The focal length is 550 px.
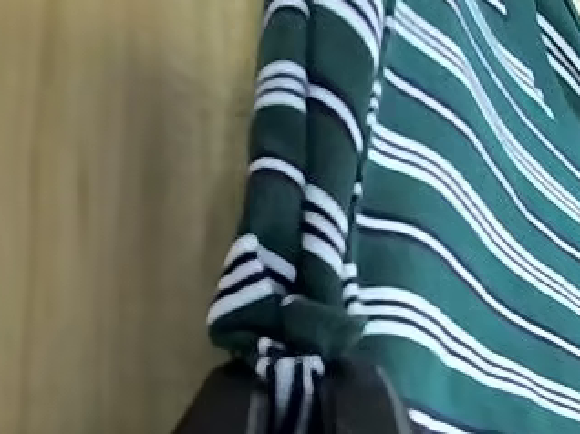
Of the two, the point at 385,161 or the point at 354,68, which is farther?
the point at 385,161

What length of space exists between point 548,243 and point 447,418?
0.09 meters

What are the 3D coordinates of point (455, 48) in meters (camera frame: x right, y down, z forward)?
(0.050, -0.050, 0.189)

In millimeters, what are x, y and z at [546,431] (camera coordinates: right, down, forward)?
(81, 68, 173)

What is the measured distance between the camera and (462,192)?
175 mm

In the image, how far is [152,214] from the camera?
0.12 meters

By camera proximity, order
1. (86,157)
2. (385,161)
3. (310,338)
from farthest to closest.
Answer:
(385,161), (86,157), (310,338)

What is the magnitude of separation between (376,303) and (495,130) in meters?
0.10

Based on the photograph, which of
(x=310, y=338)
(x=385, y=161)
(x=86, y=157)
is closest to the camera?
(x=310, y=338)

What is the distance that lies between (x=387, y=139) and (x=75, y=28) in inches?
3.17

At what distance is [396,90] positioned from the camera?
0.537 ft

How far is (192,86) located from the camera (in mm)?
140

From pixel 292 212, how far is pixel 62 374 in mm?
51

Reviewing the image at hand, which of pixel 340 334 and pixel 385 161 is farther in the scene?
pixel 385 161

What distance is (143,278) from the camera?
0.369 ft

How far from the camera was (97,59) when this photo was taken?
12.6cm

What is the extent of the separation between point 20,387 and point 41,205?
0.115ft

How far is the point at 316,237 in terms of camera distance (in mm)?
94

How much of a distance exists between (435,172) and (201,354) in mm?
90

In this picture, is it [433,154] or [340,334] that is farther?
[433,154]

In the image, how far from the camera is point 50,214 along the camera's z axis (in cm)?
10.5

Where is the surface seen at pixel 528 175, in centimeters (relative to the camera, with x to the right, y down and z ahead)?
(8.4, -1.3, 21.2)

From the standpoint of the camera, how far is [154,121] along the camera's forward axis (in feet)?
0.42
